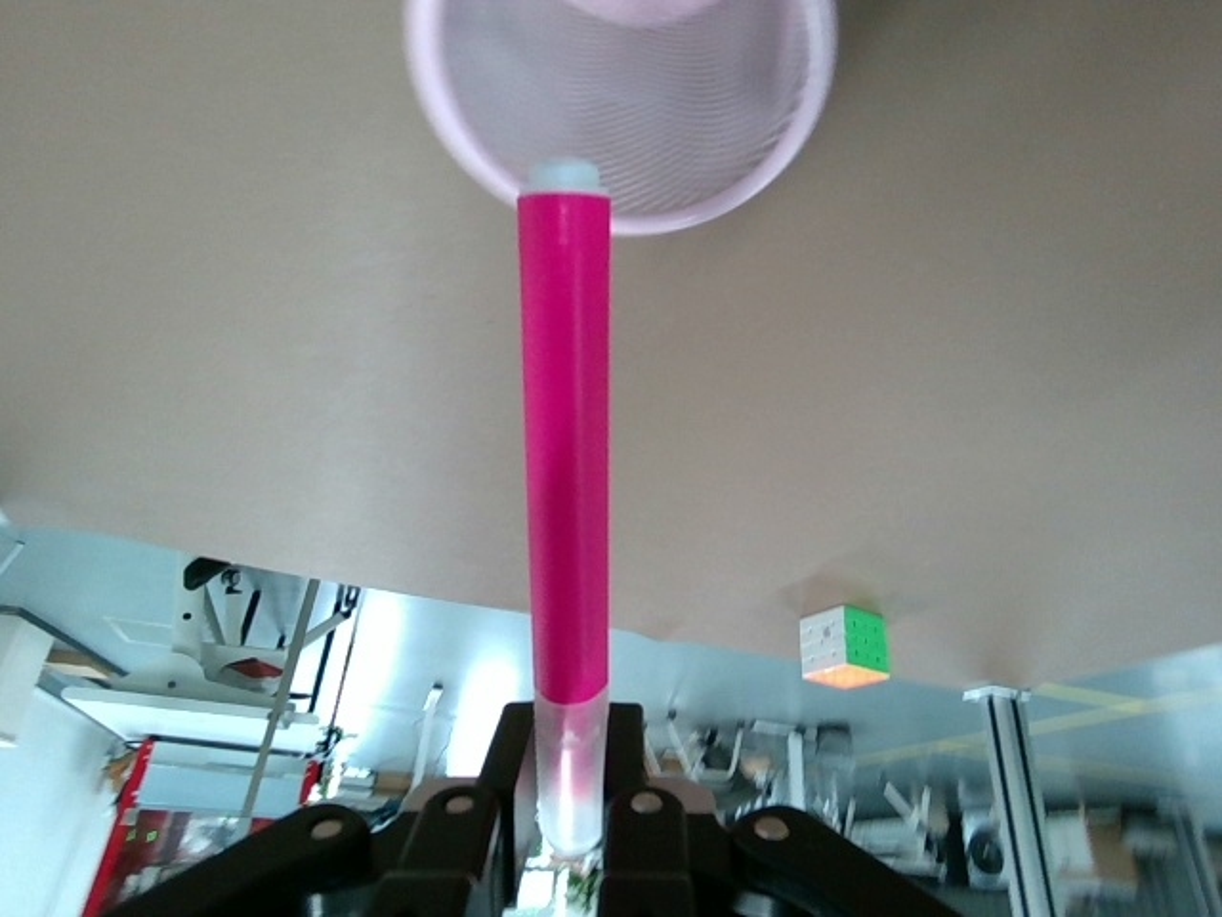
how wide the pink marker is?
Answer: 1.3 cm
